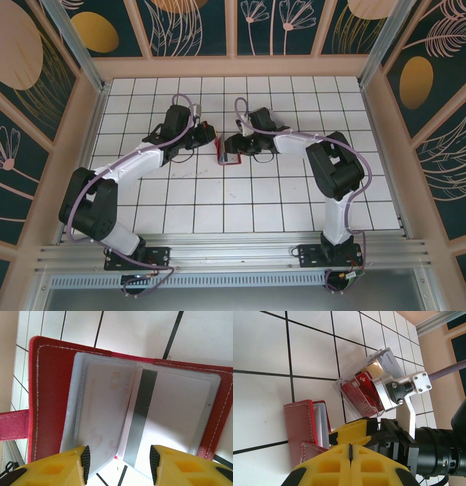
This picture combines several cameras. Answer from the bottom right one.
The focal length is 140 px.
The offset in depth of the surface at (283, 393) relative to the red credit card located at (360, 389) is -0.062 metres.
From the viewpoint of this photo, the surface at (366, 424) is 0.212 metres away.
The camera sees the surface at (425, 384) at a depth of 0.150 metres.
